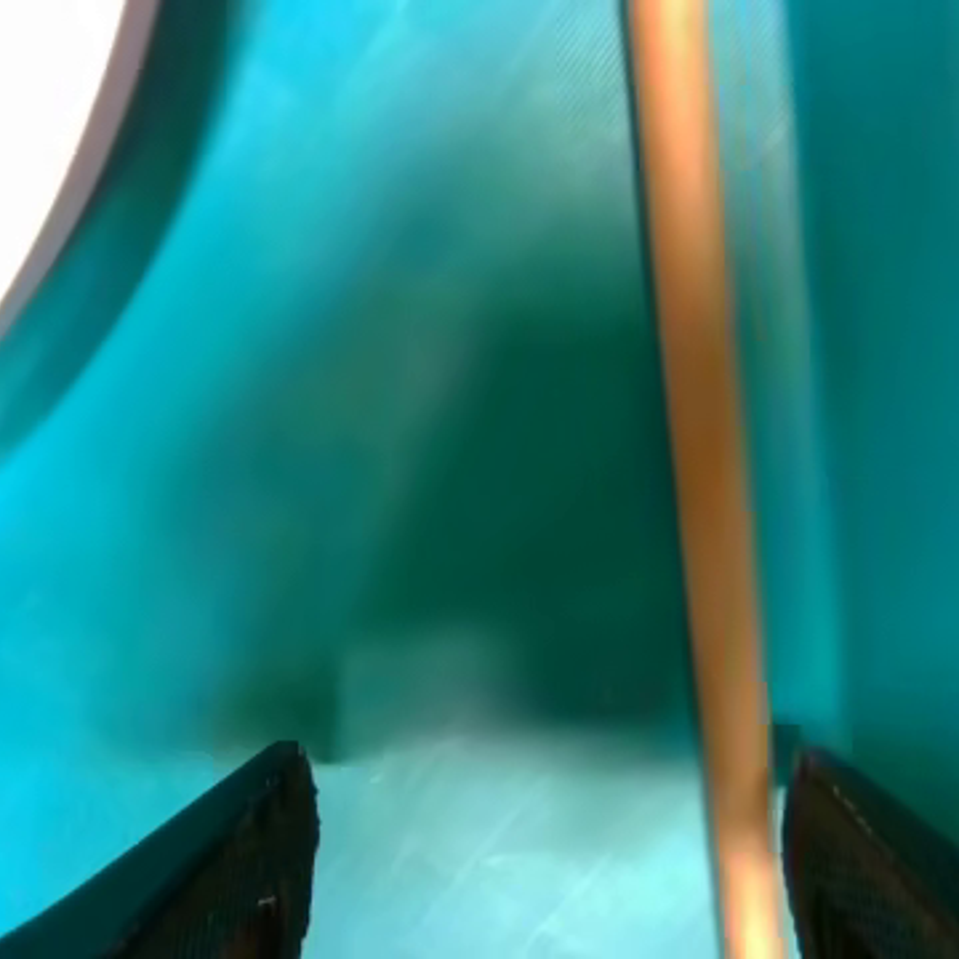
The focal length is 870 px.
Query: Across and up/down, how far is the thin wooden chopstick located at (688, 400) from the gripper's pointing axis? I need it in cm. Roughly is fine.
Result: You'd move 2cm right and 4cm up.
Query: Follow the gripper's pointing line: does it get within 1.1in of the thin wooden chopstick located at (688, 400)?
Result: No
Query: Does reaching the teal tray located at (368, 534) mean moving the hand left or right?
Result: I'm going with left.
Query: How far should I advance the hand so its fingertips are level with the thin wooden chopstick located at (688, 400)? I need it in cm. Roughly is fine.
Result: It's 2cm.
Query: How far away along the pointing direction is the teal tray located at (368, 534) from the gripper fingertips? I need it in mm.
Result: 17mm or so.
